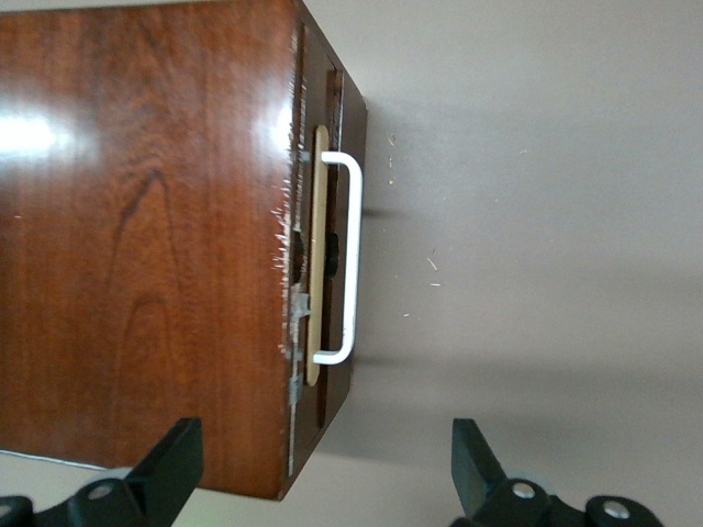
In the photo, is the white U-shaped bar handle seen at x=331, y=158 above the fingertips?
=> yes
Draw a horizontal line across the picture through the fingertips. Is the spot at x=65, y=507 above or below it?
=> below
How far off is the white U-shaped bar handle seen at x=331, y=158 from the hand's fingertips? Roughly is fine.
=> 0.21 m
